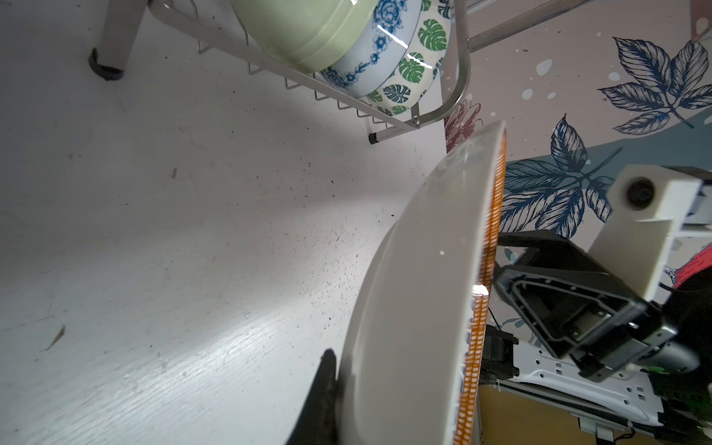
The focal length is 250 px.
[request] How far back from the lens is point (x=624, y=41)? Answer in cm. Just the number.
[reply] 52.9
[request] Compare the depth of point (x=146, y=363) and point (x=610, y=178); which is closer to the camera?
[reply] point (x=146, y=363)
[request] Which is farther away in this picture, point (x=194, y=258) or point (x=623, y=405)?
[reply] point (x=623, y=405)
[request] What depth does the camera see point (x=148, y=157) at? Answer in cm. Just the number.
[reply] 17.5
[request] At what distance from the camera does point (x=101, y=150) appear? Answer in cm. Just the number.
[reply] 15.6
